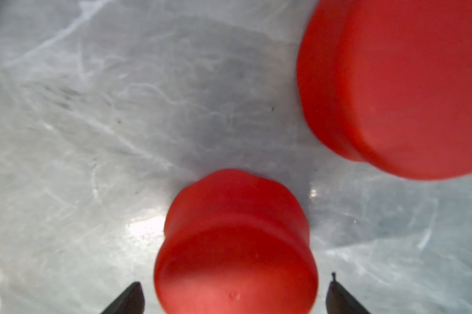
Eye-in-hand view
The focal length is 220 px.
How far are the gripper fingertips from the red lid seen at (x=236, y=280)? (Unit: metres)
0.016 metres.
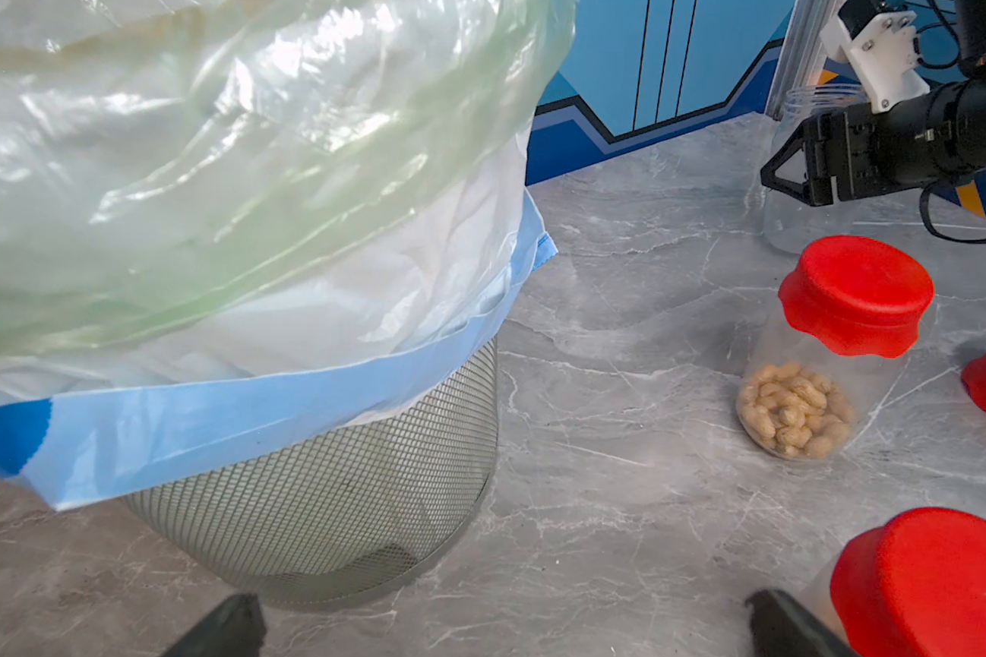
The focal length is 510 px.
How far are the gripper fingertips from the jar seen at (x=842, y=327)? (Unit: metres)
0.261 metres.
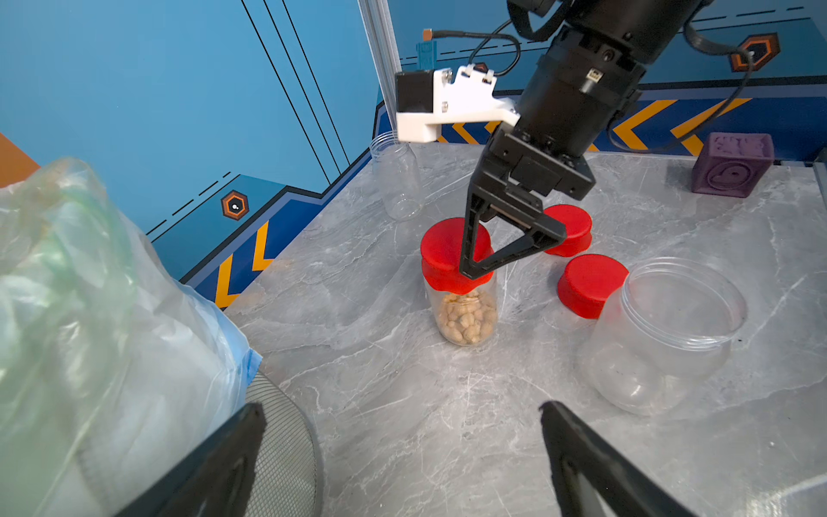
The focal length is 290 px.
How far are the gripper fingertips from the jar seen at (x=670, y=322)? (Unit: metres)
0.202 metres.
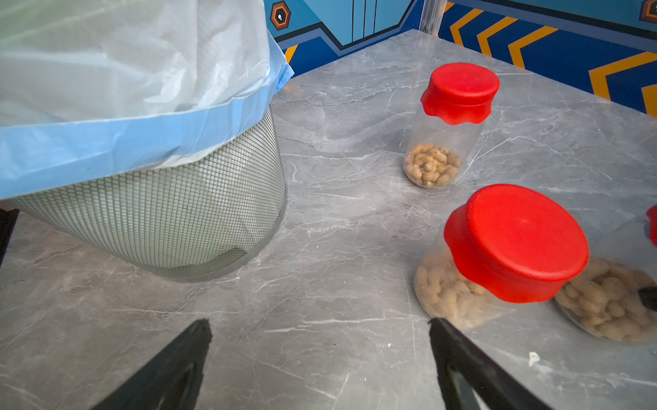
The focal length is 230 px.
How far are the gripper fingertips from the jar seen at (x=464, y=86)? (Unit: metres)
0.253 metres.
